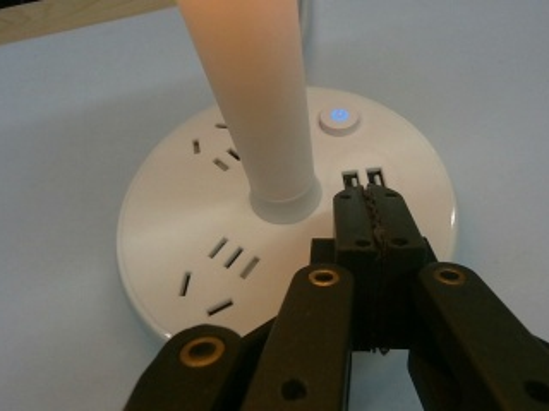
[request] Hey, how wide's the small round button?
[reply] About 15 millimeters
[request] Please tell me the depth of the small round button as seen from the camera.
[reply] About 144 millimeters
